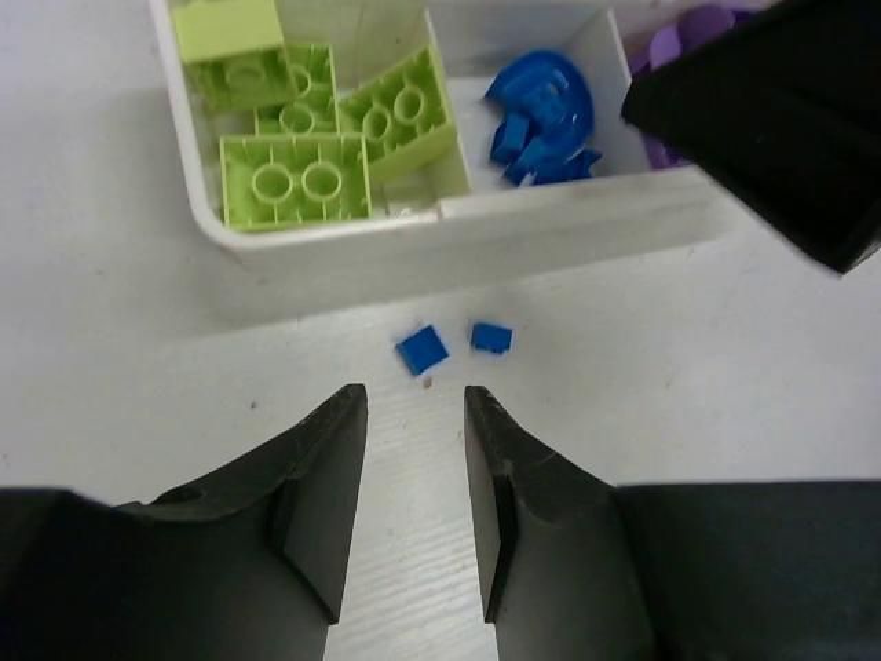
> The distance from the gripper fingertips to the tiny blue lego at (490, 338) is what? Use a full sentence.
From the end effector fingertips to the tiny blue lego at (490, 338) it is 90 millimetres.
